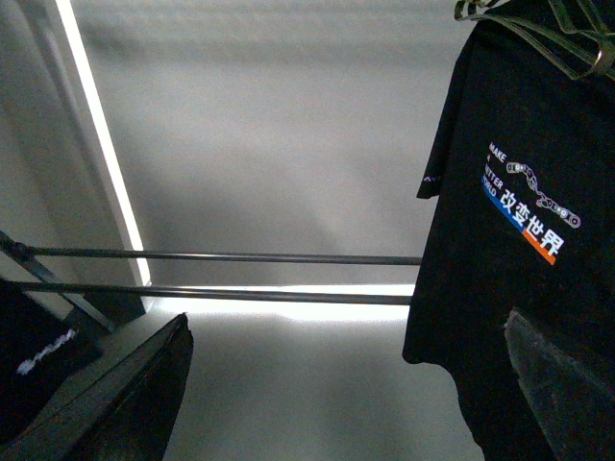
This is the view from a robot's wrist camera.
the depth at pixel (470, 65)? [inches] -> 24.0
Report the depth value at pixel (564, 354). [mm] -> 79
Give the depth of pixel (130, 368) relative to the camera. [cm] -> 7.7
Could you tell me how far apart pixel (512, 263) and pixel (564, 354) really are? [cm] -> 58.2
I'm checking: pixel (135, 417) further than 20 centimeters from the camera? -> No
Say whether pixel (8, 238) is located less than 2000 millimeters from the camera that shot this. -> Yes
